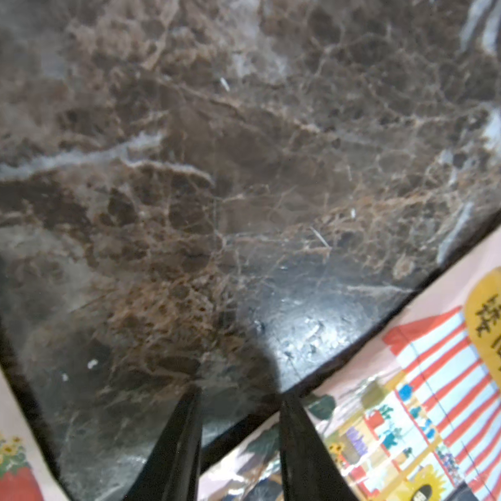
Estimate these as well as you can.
1. State the distance between the gripper fingertips and the outer pink packet at pixel <434, 413>.
8.0 cm from the fingertips.
